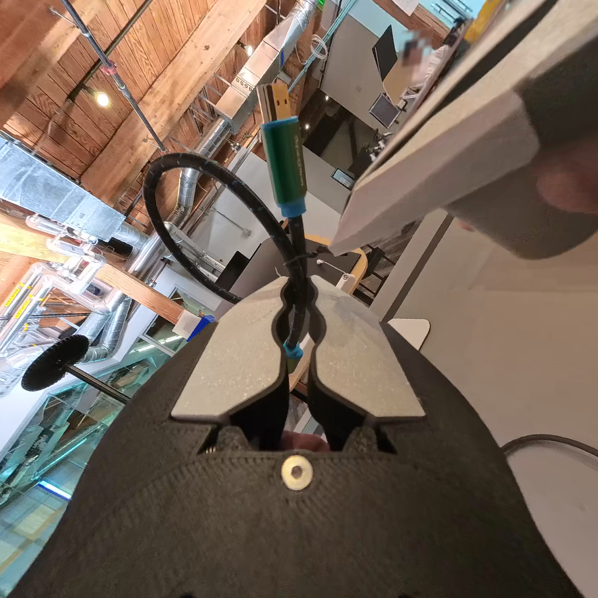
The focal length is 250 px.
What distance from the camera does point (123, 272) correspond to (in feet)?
8.885

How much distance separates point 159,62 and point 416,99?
2808 millimetres

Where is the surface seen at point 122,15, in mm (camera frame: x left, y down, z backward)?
(1570, -2517, -2229)

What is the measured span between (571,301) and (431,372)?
1.043ft

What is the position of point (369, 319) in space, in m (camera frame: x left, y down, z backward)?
(-0.027, 0.008, -0.095)

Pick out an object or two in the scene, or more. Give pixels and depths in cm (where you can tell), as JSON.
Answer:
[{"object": "short black braided HDMI cable", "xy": [152, 194]}, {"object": "grey table", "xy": [485, 356], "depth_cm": 32.2}, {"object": "dark cord", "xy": [543, 437]}]

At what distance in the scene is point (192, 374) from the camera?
0.074 metres

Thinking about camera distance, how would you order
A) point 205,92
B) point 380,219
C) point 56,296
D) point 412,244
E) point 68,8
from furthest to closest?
point 205,92, point 56,296, point 68,8, point 412,244, point 380,219

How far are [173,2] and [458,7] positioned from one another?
14.886ft

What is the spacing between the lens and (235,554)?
4.0cm

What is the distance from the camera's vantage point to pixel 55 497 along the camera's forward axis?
14.620 ft

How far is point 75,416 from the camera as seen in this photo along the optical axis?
457.3 cm

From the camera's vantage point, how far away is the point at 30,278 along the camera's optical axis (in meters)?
2.471

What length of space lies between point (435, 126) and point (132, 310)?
4.642 m

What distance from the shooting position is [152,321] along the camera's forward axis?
3.959 metres

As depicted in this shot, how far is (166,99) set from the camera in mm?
2872

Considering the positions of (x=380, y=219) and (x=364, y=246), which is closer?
(x=380, y=219)

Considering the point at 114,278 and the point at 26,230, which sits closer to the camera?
the point at 26,230
